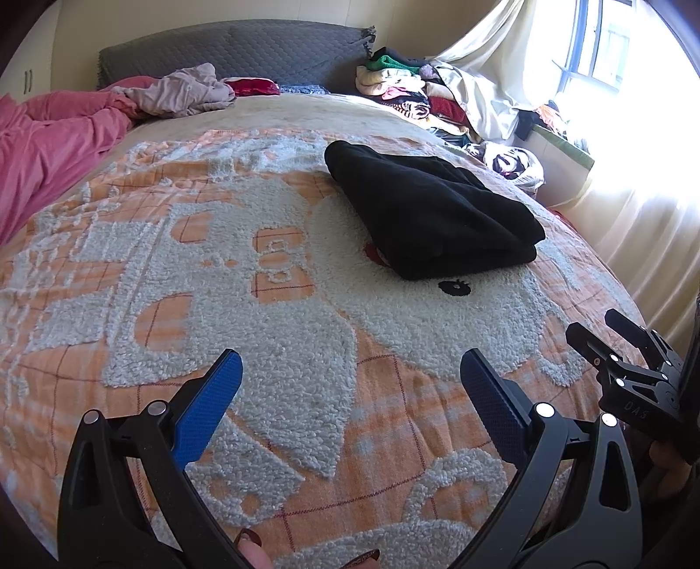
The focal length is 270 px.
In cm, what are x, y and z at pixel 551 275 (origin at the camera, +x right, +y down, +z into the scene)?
(25.9, -0.4, 27.4)

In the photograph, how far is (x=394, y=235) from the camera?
21.9 cm

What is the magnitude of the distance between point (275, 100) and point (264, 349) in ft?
4.43

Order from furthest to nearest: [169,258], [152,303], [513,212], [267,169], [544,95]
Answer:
[544,95] → [267,169] → [513,212] → [169,258] → [152,303]

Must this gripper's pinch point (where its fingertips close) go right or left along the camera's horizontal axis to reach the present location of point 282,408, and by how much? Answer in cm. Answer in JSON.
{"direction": "left", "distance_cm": 3.5}

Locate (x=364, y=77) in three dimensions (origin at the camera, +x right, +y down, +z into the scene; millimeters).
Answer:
(106, -1436, 1538)

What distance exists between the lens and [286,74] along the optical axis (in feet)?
4.85

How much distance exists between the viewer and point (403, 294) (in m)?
0.21

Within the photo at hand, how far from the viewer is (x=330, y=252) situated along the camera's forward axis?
242mm

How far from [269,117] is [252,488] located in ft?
3.02

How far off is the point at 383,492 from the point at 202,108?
123.0cm

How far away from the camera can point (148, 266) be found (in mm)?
191

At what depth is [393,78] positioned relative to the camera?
4.444 feet

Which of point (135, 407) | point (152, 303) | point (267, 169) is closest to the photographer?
point (135, 407)

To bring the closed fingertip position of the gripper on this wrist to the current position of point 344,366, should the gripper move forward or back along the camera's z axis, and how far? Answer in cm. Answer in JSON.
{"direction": "forward", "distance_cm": 2.3}

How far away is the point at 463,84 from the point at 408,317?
193.5 centimetres

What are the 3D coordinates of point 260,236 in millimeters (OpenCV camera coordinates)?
(-85, -40, 246)

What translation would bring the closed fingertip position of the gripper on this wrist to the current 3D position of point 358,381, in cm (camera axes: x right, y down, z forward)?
(0.5, 2.5, 1.9)

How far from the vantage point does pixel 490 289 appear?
0.23 m

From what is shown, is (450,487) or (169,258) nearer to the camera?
(450,487)

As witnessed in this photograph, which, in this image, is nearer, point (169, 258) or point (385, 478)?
point (385, 478)

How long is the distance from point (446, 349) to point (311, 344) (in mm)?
93

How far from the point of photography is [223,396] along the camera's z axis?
0.09 meters

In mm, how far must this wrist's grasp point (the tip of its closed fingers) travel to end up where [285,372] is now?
43

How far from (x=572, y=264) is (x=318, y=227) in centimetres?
39.1

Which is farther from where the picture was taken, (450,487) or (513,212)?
(513,212)

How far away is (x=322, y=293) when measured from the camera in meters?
0.20
